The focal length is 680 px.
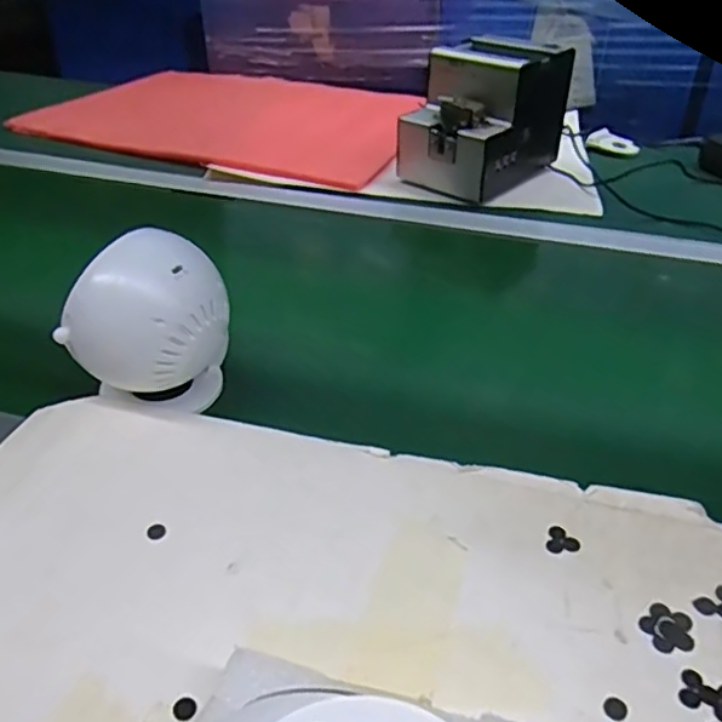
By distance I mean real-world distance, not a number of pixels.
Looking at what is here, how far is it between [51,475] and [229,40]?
964 mm

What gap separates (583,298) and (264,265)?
1.965 feet

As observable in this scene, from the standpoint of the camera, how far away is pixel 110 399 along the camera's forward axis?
47.9 centimetres

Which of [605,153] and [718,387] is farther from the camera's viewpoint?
[718,387]

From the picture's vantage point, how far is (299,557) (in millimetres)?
382

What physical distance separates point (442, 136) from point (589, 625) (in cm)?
57.8

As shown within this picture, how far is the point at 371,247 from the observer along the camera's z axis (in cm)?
125.7

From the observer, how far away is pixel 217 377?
20.08 inches

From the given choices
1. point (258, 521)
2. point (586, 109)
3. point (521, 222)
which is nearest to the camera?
point (258, 521)

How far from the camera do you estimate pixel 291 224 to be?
48.63 inches

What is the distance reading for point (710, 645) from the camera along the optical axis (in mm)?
342

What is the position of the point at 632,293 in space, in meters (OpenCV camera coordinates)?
(0.488, -0.121, 1.217)

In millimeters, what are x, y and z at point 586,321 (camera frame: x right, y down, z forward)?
(420, -73, 1259)

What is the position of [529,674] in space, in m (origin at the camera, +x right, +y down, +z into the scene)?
(0.082, 0.153, 0.331)

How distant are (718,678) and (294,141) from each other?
0.852 metres

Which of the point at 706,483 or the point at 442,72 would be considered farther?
the point at 706,483

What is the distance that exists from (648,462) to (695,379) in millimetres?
177

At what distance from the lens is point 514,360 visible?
1.313 meters

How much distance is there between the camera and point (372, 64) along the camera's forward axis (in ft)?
3.739

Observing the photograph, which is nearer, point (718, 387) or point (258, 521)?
point (258, 521)

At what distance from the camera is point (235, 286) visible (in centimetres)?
134.9

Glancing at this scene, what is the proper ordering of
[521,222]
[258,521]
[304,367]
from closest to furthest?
[258,521], [521,222], [304,367]

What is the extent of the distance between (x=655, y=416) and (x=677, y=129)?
0.508m
